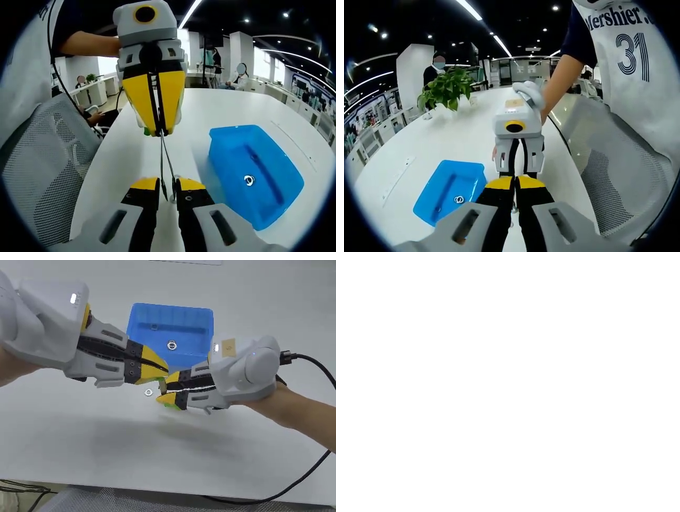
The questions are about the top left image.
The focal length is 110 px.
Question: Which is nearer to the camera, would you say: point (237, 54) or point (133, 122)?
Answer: point (133, 122)

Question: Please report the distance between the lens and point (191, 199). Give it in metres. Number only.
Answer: 0.068

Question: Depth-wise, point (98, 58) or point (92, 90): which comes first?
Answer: point (92, 90)

